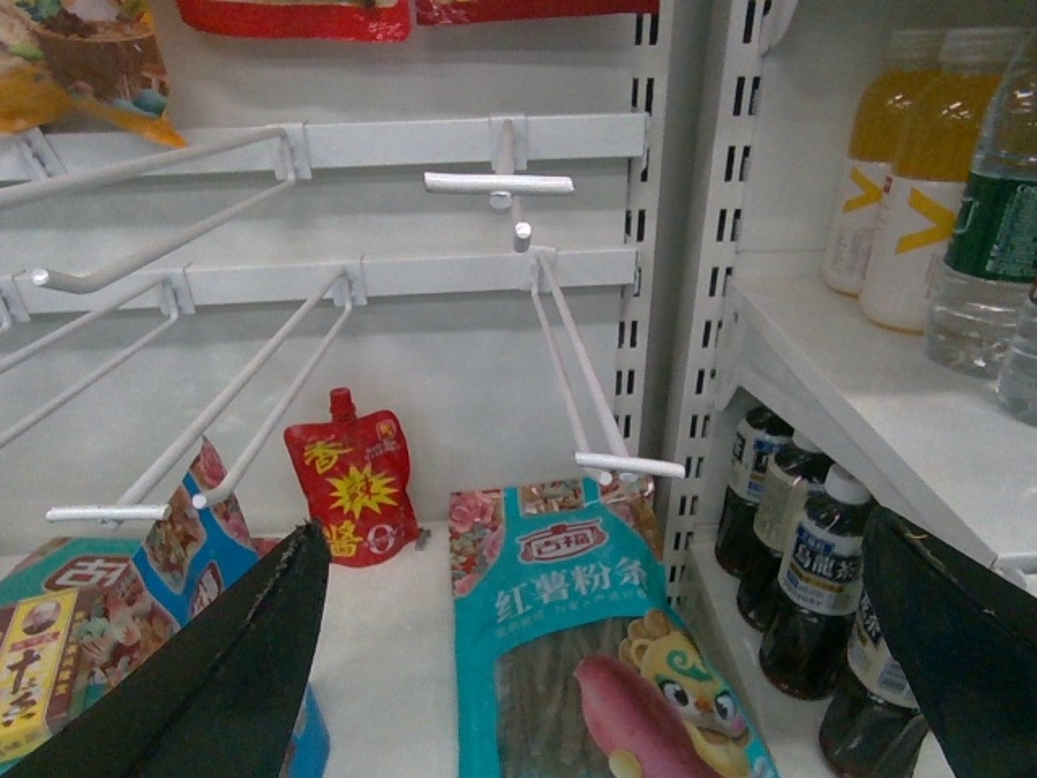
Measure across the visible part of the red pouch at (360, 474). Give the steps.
Actual span ≈ 9.2 cm
Endpoints: (304, 494), (409, 458)
Span in pixels = √((409 − 304)² + (494 − 458)²) = 111 px
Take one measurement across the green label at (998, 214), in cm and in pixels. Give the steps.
Actual span ≈ 5.4 cm
Endpoints: (989, 280), (1003, 178)
Span in pixels = √((1003 − 989)² + (280 − 178)²) = 103 px
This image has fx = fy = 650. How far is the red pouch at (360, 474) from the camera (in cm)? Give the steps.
Depth = focal length × actual span ÷ span in pixels = 650 × 9.2 ÷ 111 = 53.9 cm
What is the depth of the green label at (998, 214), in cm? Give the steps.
Depth = focal length × actual span ÷ span in pixels = 650 × 5.4 ÷ 103 = 34.1 cm
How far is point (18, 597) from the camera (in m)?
0.479
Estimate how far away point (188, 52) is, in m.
0.424
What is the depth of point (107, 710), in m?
0.064
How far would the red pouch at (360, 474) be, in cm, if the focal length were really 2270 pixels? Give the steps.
Depth = focal length × actual span ÷ span in pixels = 2270 × 9.2 ÷ 111 = 188.1 cm
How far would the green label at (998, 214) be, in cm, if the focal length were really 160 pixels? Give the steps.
Depth = focal length × actual span ÷ span in pixels = 160 × 5.4 ÷ 103 = 8.4 cm
